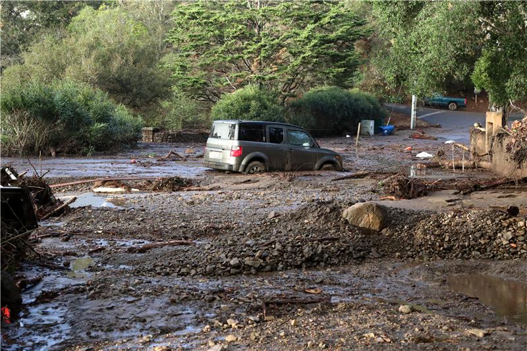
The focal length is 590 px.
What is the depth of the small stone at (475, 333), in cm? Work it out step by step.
Endpoints: (467, 329), (485, 335)
Real span ≈ 19.0 cm
Span in the image = √((485 - 467)² + (335 - 329)²) = 19 px
Depth = focal length · real span / span in the image = 590 · 19.0 / 19 = 590.0 cm
